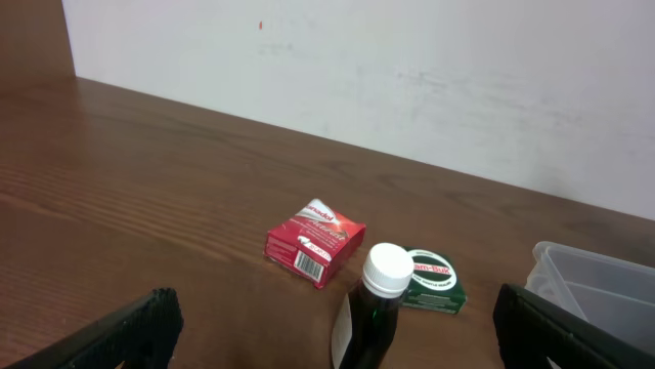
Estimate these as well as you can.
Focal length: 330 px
**To make more packing room between the gripper and the green packet at (435, 293), which direction should the green packet at (435, 293) be pushed, as seen from the camera, right or left?
[a] right [b] left**
[a] right

**If a crop mistakenly cut the green packet at (435, 293) out of the photo, which half was removed, right or left?
[a] right [b] left**
[a] right

